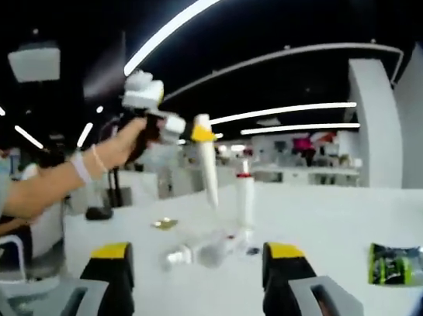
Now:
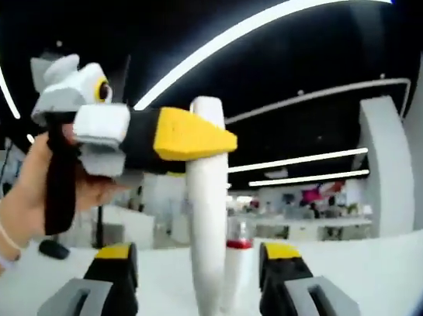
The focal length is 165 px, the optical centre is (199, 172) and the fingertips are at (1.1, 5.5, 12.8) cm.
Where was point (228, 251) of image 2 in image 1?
[236, 181]
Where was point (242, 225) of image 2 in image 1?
[244, 163]
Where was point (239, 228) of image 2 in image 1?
[242, 164]
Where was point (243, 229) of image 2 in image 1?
[245, 165]
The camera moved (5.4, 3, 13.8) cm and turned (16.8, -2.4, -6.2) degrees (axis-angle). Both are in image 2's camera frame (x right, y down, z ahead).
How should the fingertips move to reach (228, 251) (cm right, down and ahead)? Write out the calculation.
Same point in image 1: (236, 181)
Lens distortion: too large to triangulate
Depth ≈ 21.6 cm
Right of the camera ≈ 4.2 cm
Down from the camera ≈ 11.4 cm
From the fingertips = (right, down, depth) - fingertips = (4.2, 11.4, 21.6) - (1.1, 5.5, 12.8) = (3.1, 5.9, 8.8) cm
Is that point where the fingertips would close? no
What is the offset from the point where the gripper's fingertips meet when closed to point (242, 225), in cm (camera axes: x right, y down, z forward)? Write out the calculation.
Same point in image 1: (244, 163)
Lens distortion: small
Corrected for the turn = (244, 163) rotated by (-16.8, 2.4, 6.2) degrees = (251, 218)
Shift in x = 251 - 242 = 9 px, too small to triangulate
Depth ≈ 22.6 cm
Right of the camera ≈ 6.3 cm
Down from the camera ≈ 7.8 cm
From the fingertips = (right, down, depth) - fingertips = (6.3, 7.8, 22.6) - (1.1, 5.5, 12.8) = (5.2, 2.3, 9.8) cm
Is that point where the fingertips would close? no
